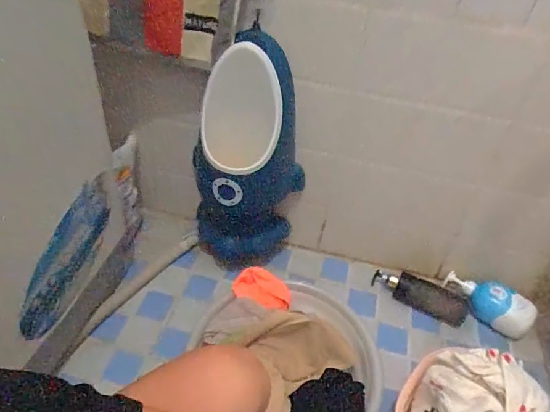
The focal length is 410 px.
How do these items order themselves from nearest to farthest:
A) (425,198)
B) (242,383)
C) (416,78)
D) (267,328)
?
(242,383) < (267,328) < (416,78) < (425,198)

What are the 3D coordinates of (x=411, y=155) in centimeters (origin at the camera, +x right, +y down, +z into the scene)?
(30.1, -11.1, 91.4)

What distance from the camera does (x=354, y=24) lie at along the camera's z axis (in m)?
0.789

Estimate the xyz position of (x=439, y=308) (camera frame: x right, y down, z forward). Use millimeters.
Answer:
(398, 247, 1004)

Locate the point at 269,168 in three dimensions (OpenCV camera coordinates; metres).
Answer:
(-0.014, -0.092, 1.010)

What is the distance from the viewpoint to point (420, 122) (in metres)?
0.849

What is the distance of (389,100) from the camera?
0.836 meters

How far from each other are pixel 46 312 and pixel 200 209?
0.488m

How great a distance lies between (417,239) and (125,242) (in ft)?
2.388

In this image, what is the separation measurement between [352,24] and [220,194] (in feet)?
1.387

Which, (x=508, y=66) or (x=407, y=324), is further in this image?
(x=407, y=324)

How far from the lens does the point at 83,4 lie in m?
0.731

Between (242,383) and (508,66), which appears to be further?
(508,66)

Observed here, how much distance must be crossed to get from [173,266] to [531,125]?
0.873m

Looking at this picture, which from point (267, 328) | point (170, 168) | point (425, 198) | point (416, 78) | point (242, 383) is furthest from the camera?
point (170, 168)

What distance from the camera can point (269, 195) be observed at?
106.4 cm

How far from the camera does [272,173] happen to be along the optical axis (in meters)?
1.020

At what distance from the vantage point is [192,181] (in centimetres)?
108.3

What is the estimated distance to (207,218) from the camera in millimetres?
1121

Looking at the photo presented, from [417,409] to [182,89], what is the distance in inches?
30.74

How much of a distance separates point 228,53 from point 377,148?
0.377 m

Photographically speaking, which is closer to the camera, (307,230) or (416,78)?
(416,78)

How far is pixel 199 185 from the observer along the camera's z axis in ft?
3.552
